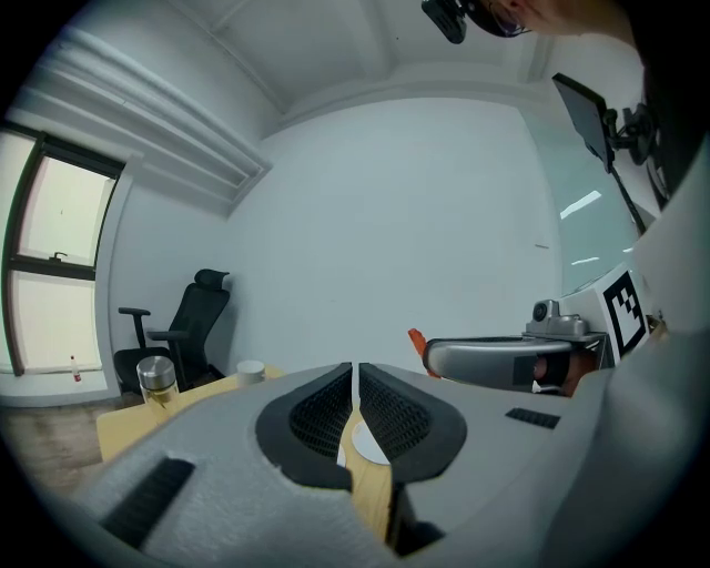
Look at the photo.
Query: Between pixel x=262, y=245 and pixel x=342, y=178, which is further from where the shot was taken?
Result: Looks like pixel x=262, y=245.
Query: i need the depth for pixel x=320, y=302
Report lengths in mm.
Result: The depth is 933 millimeters.
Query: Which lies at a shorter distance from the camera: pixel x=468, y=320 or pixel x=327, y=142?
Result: The nearer one is pixel x=468, y=320.
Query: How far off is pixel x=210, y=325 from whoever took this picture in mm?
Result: It's 929 millimeters away.
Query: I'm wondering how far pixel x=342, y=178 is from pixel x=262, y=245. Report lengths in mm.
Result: I'd say 743 millimeters.
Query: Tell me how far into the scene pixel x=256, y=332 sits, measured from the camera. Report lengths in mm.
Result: It's 1098 millimeters away.
